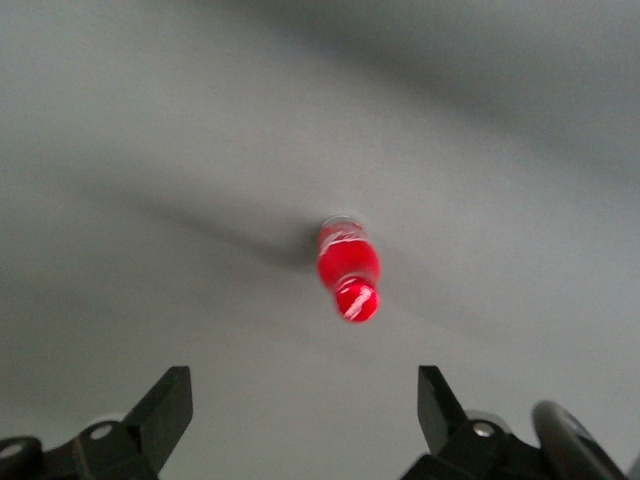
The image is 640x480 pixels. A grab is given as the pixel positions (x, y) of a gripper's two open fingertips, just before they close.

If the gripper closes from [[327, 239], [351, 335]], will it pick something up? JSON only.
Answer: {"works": true}

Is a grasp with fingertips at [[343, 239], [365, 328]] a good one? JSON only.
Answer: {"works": true}

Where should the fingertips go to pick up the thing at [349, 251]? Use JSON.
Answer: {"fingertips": [[316, 286], [385, 274]]}

